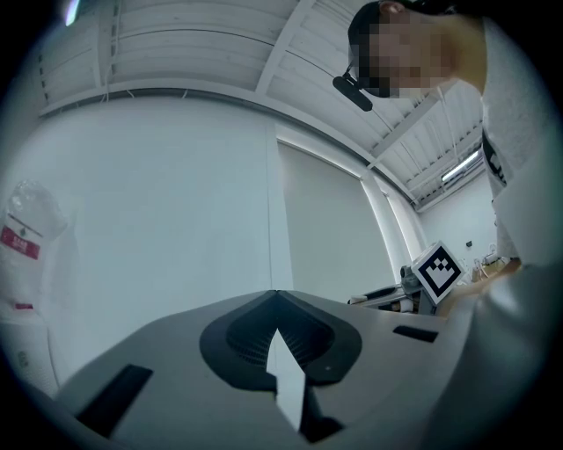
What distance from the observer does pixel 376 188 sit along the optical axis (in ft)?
5.785

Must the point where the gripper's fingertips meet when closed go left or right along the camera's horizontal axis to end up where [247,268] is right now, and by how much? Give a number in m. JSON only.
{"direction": "left", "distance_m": 0.131}

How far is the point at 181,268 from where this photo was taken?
0.375 m

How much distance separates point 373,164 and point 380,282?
5.968ft

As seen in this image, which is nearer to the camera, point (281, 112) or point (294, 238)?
point (294, 238)

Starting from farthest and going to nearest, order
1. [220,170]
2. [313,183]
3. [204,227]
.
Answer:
1. [313,183]
2. [220,170]
3. [204,227]

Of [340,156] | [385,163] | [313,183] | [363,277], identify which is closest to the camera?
[363,277]

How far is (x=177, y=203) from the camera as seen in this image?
45.9cm

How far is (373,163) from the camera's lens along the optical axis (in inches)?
70.12

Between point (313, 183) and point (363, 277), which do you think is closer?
point (363, 277)

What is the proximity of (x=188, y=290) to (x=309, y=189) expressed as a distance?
3.626ft

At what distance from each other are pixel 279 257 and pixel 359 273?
82.3 cm

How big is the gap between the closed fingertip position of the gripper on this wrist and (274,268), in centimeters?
42.7

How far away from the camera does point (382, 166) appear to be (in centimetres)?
183.9

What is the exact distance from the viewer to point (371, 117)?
1293mm

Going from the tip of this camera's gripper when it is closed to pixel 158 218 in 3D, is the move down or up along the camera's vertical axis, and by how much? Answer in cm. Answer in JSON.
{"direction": "up", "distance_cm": 8.1}

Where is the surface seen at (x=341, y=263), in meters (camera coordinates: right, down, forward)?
(0.460, 0.284, 0.926)

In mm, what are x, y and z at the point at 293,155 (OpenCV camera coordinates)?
(136, -757, 1316)

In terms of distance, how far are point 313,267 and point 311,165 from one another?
1.109 meters

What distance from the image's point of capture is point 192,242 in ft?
1.403

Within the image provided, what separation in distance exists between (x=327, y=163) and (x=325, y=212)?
913 millimetres

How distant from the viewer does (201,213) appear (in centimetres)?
49.1

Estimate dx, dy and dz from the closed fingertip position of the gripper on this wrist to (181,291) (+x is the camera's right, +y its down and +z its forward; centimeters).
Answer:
(-32.9, 16.1, 23.5)

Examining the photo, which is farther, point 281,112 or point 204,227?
point 281,112

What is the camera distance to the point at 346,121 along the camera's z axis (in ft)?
4.560

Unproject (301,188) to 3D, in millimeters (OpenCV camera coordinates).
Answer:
(176, -318, 1099)

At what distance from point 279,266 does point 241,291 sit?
17.8cm
